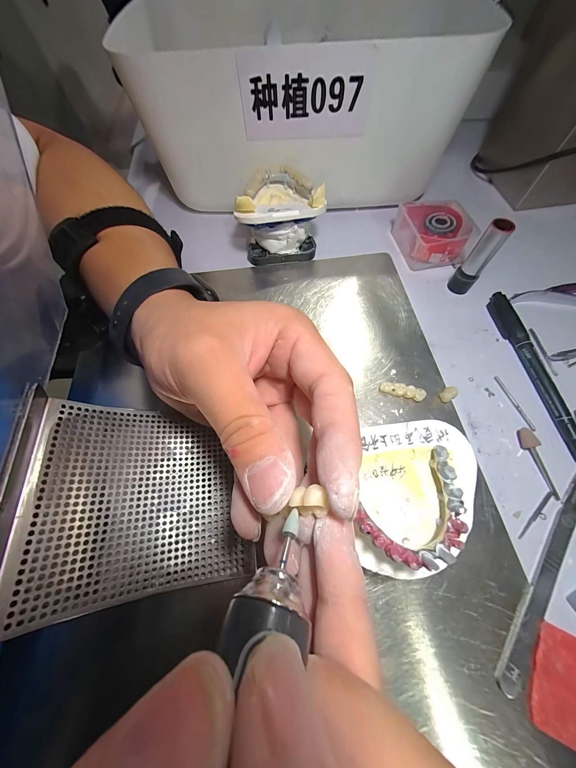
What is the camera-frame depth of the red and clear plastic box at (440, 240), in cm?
25.0
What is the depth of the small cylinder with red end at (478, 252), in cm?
21.2
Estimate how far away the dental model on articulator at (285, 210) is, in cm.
24.7
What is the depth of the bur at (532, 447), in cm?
17.0
